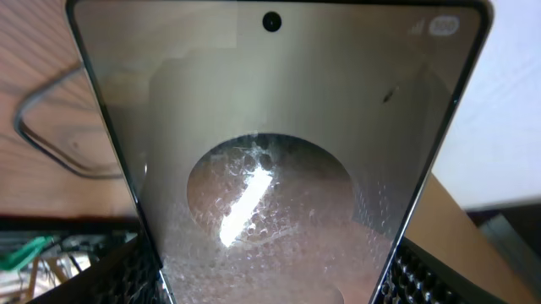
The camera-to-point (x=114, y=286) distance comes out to 7.3 cm.
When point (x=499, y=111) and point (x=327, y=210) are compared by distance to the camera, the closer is point (x=327, y=210).
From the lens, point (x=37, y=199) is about 34.0 cm away.
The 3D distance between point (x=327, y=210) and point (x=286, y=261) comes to 2.5 cm.
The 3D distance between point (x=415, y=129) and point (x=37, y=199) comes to 43.3 cm.
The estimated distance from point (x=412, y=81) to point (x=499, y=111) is 62.7 cm.
